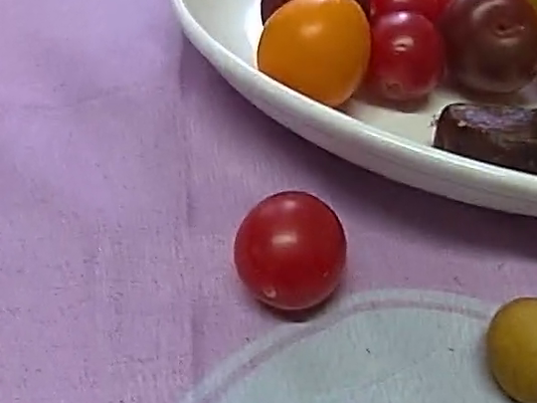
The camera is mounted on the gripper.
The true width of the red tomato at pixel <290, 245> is 2.8 centimeters.
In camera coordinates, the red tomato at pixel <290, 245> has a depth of 14.6 centimeters.
